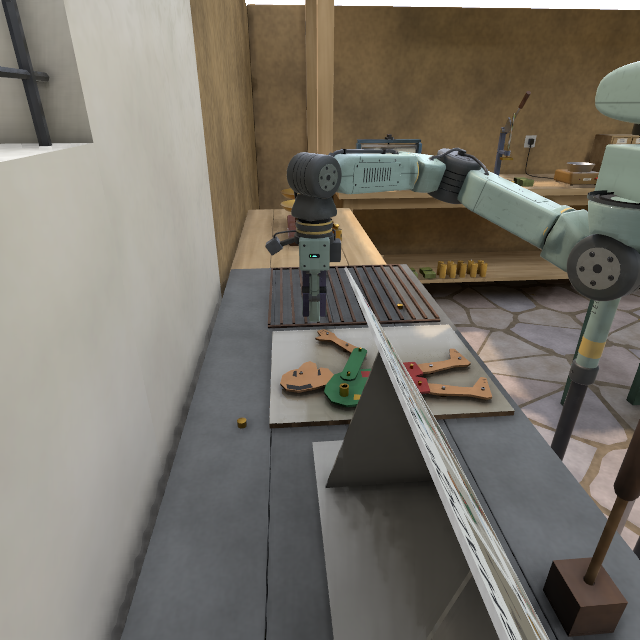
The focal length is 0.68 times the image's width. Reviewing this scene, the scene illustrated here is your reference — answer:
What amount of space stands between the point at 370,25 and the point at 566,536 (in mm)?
3053

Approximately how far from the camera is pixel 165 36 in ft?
2.31

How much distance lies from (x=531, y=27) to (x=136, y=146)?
10.559ft

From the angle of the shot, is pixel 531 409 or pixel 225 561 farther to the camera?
pixel 531 409

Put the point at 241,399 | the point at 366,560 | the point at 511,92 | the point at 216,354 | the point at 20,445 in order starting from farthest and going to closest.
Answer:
1. the point at 511,92
2. the point at 216,354
3. the point at 241,399
4. the point at 366,560
5. the point at 20,445

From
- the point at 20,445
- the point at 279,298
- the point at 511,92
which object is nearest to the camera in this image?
the point at 20,445

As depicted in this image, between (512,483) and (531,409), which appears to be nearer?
(512,483)

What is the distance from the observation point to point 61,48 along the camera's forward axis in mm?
387

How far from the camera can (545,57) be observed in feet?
9.50

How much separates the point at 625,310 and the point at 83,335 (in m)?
3.47

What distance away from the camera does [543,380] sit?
7.352 feet

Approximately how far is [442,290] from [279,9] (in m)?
2.12

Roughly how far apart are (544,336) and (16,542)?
283.5 centimetres

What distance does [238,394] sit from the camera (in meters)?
0.74

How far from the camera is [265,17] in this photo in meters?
2.68

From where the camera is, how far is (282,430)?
660 mm

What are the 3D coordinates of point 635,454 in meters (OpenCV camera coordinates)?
(0.238, 0.102, 0.333)

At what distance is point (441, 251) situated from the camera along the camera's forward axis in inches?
135.01

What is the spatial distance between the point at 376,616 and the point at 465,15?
331.2cm

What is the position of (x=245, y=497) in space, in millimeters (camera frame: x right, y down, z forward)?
(-92, 220, 547)

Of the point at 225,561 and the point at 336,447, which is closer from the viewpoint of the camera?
the point at 225,561

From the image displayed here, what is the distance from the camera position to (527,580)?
17.80 inches

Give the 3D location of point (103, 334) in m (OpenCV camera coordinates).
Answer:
(-0.210, 0.014, 0.428)
